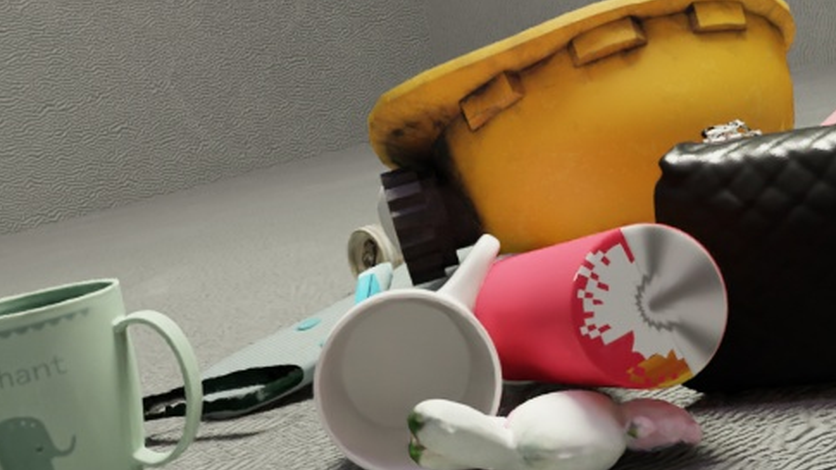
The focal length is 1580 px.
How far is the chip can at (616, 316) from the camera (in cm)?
73.4
